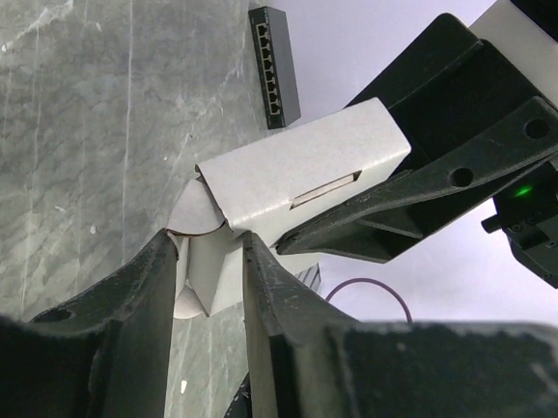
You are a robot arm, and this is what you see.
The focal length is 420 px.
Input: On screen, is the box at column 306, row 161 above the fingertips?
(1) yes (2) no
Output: 1
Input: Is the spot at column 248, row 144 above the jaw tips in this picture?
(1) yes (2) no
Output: 1
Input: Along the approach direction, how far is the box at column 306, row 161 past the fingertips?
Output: 1.9 centimetres
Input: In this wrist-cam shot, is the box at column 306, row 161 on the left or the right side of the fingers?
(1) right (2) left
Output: 1
